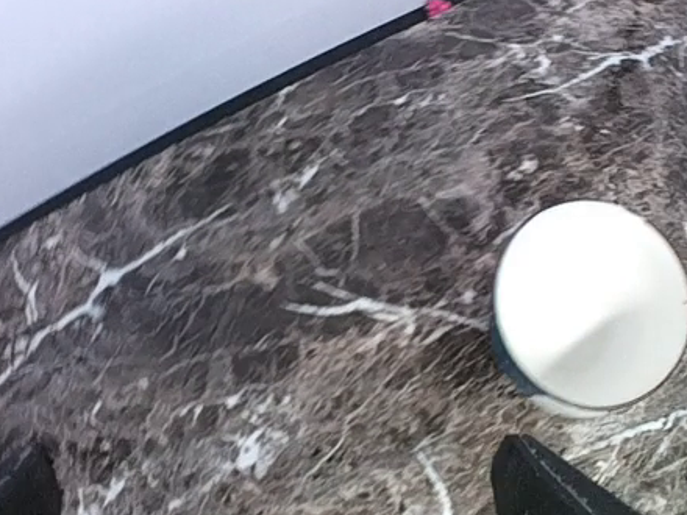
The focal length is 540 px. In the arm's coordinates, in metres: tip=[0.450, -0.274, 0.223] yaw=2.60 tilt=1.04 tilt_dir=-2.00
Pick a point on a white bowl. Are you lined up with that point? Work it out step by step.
White bowl: at (594, 305)
Spot straight below the gripper: (347, 506)
Error right in the image ≈ 0.156 m
Error up in the image ≈ 0.092 m
Image right, in the arm's axes = (cos(yaw), sin(yaw)) = (cos(2.60), sin(2.60)) = (-0.857, 0.516)
Image up, in the arm's axes = (-sin(yaw), cos(yaw)) = (-0.516, -0.857)
Move = error right * image right + error up * image up = 0.156 * (-0.857, 0.516) + 0.092 * (-0.516, -0.857) = (-0.181, 0.002) m
Target = tip + move = (0.450, -0.274) + (-0.181, 0.002) = (0.269, -0.272) m
Length of the move = sqrt((-0.181)^2 + 0.002^2) = 0.181 m
Lined up (within 0.02 m)? 0.181 >= 0.02, so no
